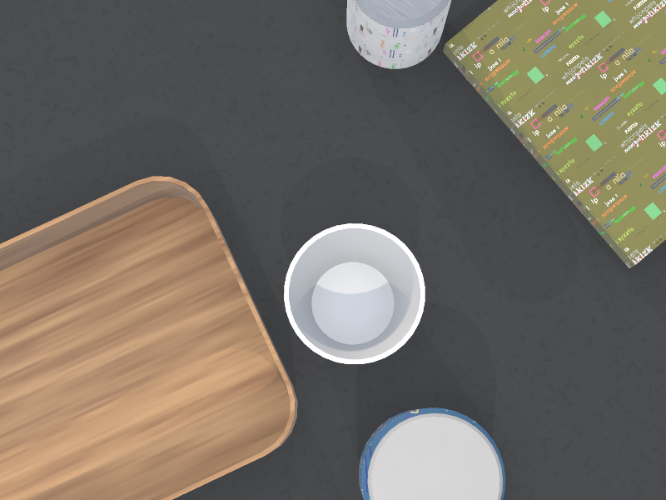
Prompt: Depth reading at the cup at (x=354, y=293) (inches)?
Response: The cup at (x=354, y=293) lies at roughly 42.4 inches from the camera.

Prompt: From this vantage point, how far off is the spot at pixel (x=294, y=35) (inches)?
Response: Seen from the camera, the spot at pixel (x=294, y=35) lies at a depth of 43.3 inches.

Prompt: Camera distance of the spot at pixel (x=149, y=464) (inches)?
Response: In this image, the depth of the spot at pixel (x=149, y=464) is roughly 41.9 inches.

